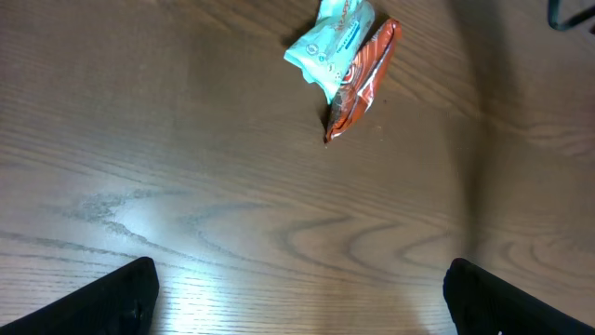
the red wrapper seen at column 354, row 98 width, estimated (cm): 4
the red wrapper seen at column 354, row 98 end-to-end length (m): 0.15
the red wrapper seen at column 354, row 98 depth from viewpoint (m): 0.37
